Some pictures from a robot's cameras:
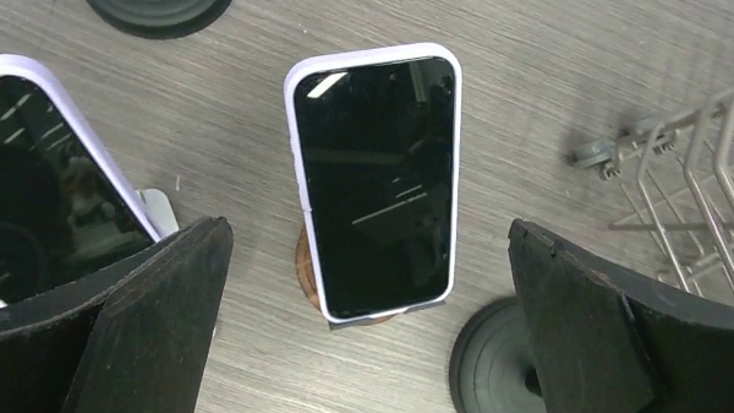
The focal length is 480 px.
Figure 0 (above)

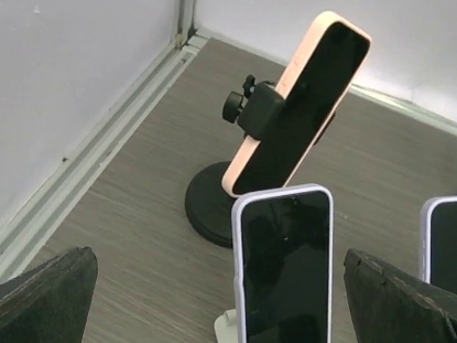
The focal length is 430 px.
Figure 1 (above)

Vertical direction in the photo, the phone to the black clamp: up.
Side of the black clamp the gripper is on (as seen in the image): left
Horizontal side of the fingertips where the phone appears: right
